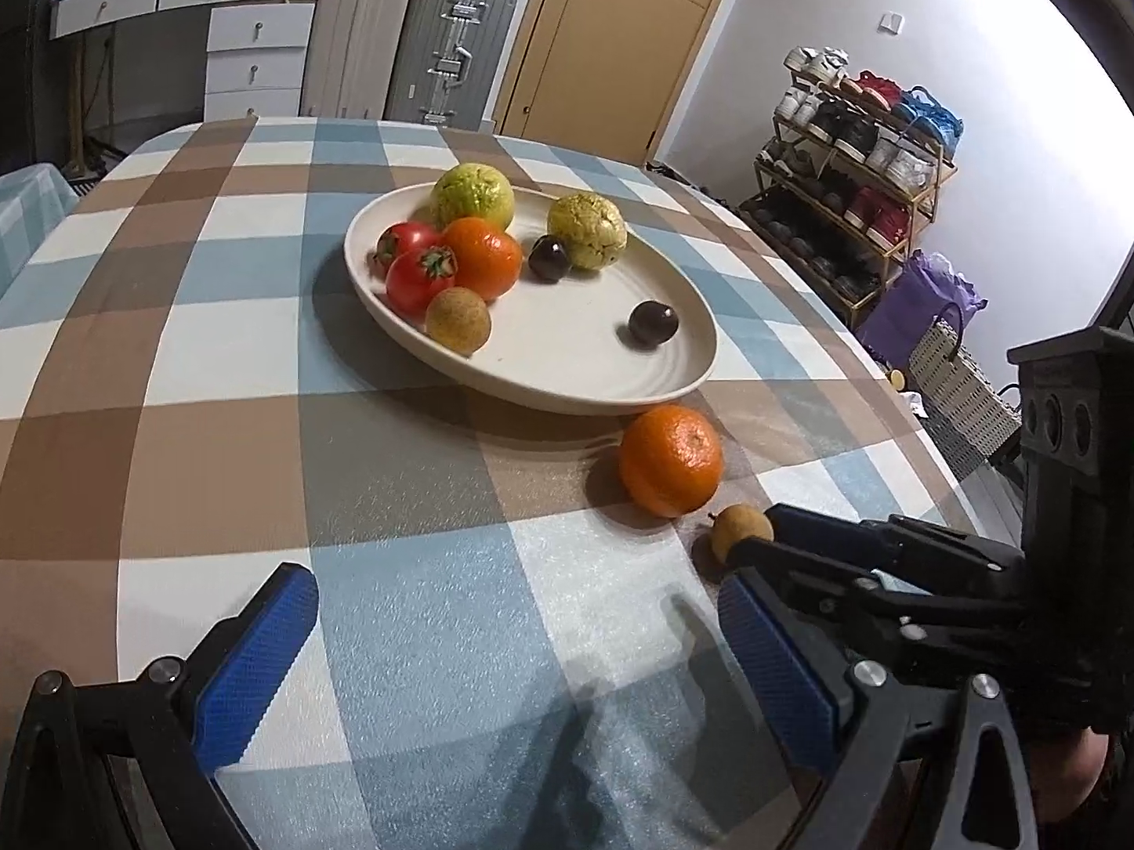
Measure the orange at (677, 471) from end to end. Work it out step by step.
Physical size ≈ 3.9 cm
Opposite edges: (643, 413), (699, 507)
Size in the image = √((699 − 643)² + (507 − 413)²) = 109 px
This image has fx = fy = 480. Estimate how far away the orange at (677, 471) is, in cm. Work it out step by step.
Depth = focal length × physical size / size in the image = 480 × 3.9 / 109 = 17.2 cm
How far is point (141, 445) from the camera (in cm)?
13.2
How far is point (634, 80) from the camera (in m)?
1.902
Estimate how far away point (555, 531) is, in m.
0.162
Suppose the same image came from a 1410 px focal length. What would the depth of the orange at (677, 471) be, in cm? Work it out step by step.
Depth = focal length × physical size / size in the image = 1410 × 3.9 / 109 = 50.4 cm
